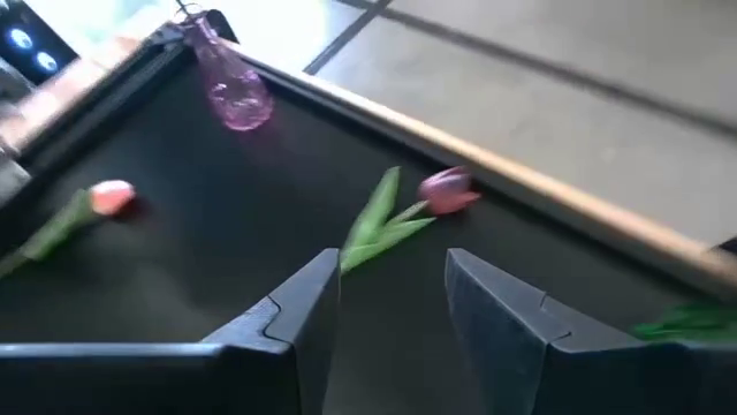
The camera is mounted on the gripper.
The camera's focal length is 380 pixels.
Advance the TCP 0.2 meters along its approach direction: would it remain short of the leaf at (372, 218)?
Yes

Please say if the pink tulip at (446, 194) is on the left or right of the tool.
Right

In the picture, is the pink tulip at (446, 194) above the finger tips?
Yes

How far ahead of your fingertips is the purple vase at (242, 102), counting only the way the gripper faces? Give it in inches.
14 inches

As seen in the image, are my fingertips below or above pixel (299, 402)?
Above

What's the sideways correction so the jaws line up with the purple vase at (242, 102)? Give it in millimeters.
Left by 159 millimeters

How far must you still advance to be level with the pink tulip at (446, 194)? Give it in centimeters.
24 centimeters

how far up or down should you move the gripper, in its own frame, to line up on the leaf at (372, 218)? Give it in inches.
Down by 3 inches

